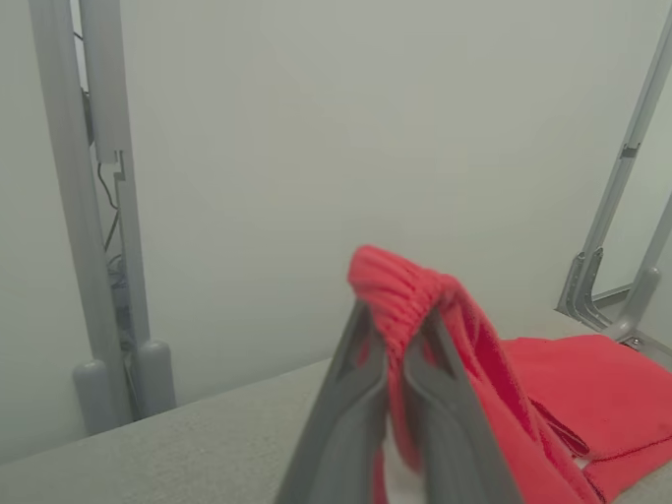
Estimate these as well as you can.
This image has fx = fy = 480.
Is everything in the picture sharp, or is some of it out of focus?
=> The gripper fingers up close are blurry
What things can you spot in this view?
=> Red cloth, gripper fingers, grey posts, pale panels, cables, light grey surface
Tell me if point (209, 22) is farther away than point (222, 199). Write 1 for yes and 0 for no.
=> 0
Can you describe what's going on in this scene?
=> A gripper with grey fingers is holding up a bunched part of a red cloth, while the rest of the cloth lies on a pale grey surface. Behind it are plain whitish panels with grey frame posts on the left and right.
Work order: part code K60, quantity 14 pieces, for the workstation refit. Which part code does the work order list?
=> The work order lists part code K60.
